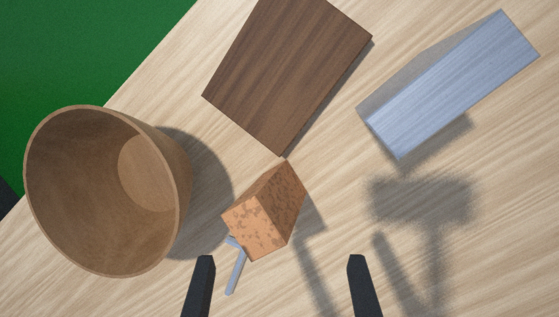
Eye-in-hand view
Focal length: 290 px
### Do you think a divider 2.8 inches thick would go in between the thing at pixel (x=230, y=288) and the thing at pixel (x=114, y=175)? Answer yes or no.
no

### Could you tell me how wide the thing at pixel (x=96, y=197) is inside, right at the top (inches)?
4.6 inches

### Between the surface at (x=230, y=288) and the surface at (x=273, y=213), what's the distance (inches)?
5.6 inches

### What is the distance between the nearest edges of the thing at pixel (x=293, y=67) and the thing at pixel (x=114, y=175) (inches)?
1.6 inches

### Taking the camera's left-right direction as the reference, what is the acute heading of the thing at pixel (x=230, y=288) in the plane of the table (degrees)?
69 degrees

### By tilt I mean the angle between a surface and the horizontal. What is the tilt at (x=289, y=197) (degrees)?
90 degrees

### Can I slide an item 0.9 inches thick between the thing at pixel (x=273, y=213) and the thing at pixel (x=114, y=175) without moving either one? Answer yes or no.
yes

